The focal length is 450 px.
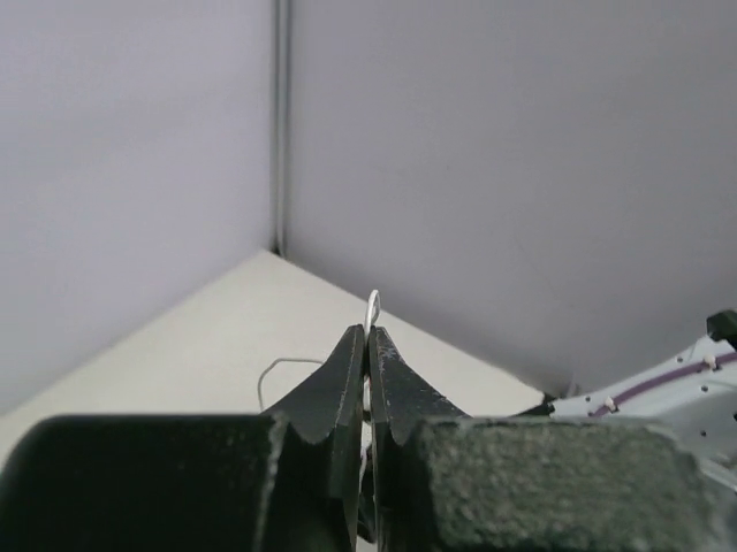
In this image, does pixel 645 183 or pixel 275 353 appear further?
pixel 275 353

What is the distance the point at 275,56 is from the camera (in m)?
0.85

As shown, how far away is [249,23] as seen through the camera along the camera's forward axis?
2.517 feet

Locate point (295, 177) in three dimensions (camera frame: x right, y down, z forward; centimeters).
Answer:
(-16.8, -23.2, 99.5)

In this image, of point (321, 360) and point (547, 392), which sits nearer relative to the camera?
point (321, 360)

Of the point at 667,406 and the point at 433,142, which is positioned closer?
the point at 667,406

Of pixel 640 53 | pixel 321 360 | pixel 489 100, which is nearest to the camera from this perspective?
pixel 640 53

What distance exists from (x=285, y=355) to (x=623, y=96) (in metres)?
0.68

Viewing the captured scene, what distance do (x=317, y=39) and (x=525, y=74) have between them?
37.8cm

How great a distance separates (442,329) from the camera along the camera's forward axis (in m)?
0.99

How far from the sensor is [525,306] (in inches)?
33.67

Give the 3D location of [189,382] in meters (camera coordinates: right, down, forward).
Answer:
(-0.311, 0.170, 0.770)

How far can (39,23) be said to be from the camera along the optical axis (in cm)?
51.4

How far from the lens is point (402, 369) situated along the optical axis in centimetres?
10.4

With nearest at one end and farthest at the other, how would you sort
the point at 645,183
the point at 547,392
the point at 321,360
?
the point at 645,183
the point at 321,360
the point at 547,392

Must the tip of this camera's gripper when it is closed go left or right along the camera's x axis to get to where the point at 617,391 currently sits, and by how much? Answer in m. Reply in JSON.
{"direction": "right", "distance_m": 0.248}

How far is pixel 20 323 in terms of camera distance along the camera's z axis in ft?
2.10

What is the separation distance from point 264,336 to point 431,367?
0.33m

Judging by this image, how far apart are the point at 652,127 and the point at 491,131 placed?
8.91 inches

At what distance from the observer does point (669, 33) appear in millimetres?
558

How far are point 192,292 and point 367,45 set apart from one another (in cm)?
58.5

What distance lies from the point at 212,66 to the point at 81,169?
27.1 centimetres

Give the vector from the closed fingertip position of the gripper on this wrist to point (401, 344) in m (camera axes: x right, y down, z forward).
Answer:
(0.062, 0.106, 0.762)

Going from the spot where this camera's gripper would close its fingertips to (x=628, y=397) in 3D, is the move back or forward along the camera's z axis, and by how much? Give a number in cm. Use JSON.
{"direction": "forward", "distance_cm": 28.7}

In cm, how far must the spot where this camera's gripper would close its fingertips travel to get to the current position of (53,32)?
61.7

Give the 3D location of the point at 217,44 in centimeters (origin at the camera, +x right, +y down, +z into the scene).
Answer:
(-25.1, -38.9, 72.8)

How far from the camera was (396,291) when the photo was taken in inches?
39.58
